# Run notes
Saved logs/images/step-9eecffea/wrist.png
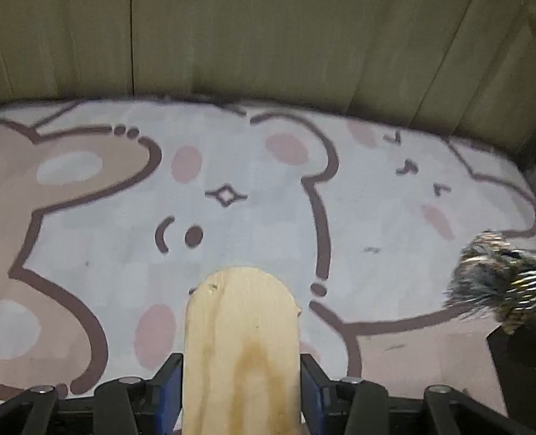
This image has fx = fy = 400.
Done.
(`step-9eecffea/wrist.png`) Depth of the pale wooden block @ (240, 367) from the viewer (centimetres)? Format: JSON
{"result_cm": 13.6}
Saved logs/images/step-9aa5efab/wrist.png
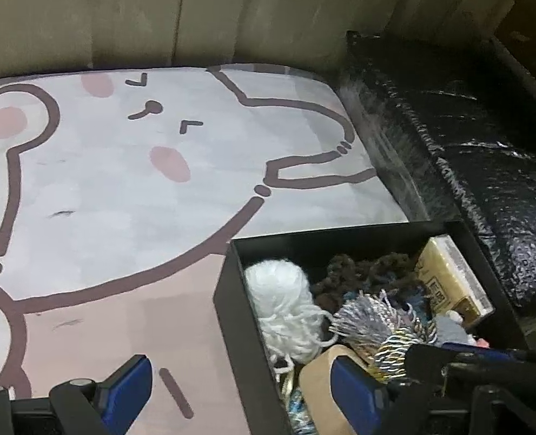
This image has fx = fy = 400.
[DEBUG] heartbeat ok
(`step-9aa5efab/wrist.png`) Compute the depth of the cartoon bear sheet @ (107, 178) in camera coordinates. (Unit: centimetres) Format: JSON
{"result_cm": 31.7}
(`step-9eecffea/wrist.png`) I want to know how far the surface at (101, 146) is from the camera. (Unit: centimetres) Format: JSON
{"result_cm": 37.5}
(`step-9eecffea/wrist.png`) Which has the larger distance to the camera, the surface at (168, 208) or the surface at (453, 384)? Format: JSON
{"result": "surface at (168, 208)"}
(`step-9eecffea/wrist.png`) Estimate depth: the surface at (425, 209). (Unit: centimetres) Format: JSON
{"result_cm": 40.7}
